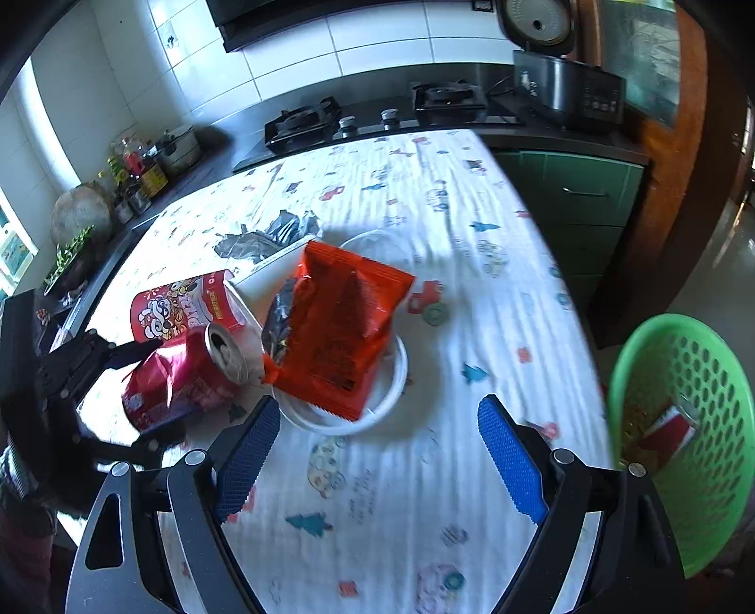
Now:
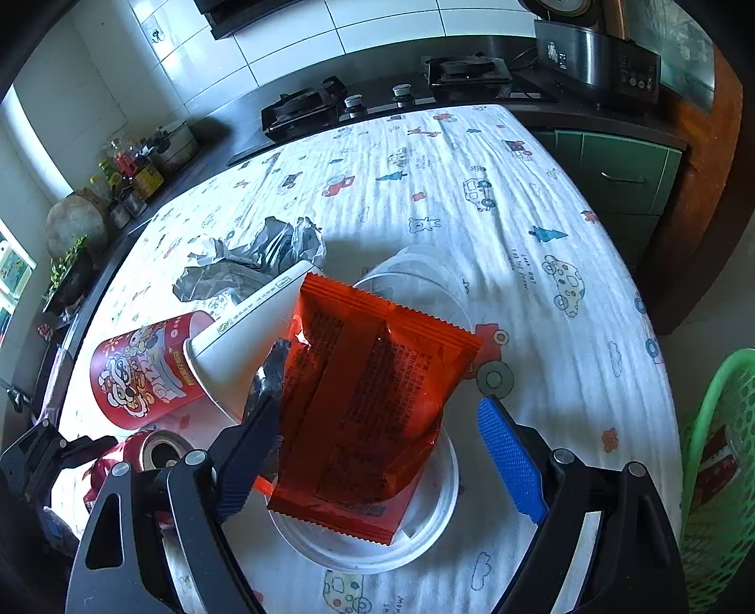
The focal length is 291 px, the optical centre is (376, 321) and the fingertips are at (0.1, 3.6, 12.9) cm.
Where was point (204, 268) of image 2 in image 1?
[239, 235]
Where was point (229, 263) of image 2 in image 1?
[257, 235]
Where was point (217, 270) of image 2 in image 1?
[249, 238]
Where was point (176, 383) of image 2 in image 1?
[208, 317]
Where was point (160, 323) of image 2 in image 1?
[196, 277]
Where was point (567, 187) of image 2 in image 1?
[508, 194]
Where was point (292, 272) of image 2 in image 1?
[300, 241]
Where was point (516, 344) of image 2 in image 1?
[451, 292]
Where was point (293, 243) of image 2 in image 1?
[300, 227]
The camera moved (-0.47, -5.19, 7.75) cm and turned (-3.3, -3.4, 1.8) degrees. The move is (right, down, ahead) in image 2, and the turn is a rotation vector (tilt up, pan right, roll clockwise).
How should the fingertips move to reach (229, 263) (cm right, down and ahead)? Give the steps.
Match in image 1: (257, 235)
Lens distortion: significant, but it mostly cancels in the depth
With the camera's turn undone = (257, 235) rotated by (3.3, 3.4, -1.8) degrees = (272, 222)
Disparity in x = 272 − 229 = 43 px
Pixels from centre = 272 − 376 = -104 px
Depth = (focal length × move right − pixels from centre × move ahead) ÷ disparity = (291 × (-0.47) − (-104) × 7.75) ÷ 43 = (-136.77 − (-806)) ÷ 43 = 669.23 ÷ 43 = 15.6 cm
Right of the camera ≈ -8.8 cm
Down from the camera ≈ -3.5 cm
Offset = (right, down, depth) − fingertips = (-8.8, -3.5, 15.6) − (0.1, 3.6, 12.9) = (-8.9, -7.1, 2.7) cm
Between the fingers? no
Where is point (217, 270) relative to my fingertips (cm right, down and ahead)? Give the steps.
Match in image 1: (249, 238)
Lens distortion: significant, but it mostly cancels in the depth
With the camera's turn undone = (249, 238) rotated by (3.3, 3.4, -1.8) degrees = (264, 226)
Disparity in x = 264 − 217 = 47 px
Pixels from centre = 264 − 376 = -112 px
Depth = (focal length × move right − pixels from centre × move ahead) ÷ disparity = (291 × (-0.47) − (-112) × 7.75) ÷ 47 = (-136.77 − (-868)) ÷ 47 = 731.23 ÷ 47 = 15.6 cm
Right of the camera ≈ -9.7 cm
Down from the camera ≈ -3.1 cm
Offset = (right, down, depth) − fingertips = (-9.7, -3.1, 15.6) − (0.1, 3.6, 12.9) = (-9.8, -6.7, 2.7) cm
Between the fingers? no
